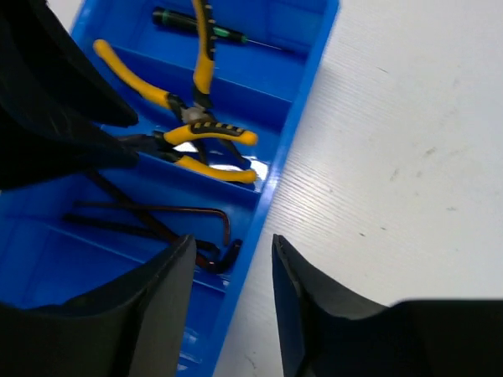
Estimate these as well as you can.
I need the distance from the fingertips to the pliers seen at (200,126). Report lengths in centimetres. Number only. 15.7
Is the screwdriver less than 16cm away from the gripper tips or not? Reply YES or NO. NO.
How should I move, left or right, to get my gripper in line with the blue tray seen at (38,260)? left
